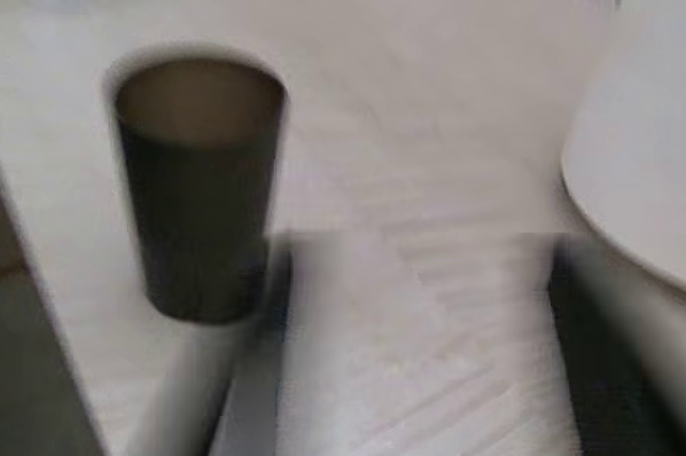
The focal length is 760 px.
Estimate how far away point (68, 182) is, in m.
0.441
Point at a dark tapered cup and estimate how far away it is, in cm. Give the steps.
Position in the image: (197, 102)
Opposite edges: (172, 317), (204, 54)
Size in the image = sqrt((204 - 172)^2 + (317 - 54)^2) = 265 px
Actual size ≈ 12.5 cm
Depth = focal length * actual size / size in the image = 760 * 12.5 / 265 = 35.8 cm
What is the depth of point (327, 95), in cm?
55.7
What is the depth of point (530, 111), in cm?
57.7
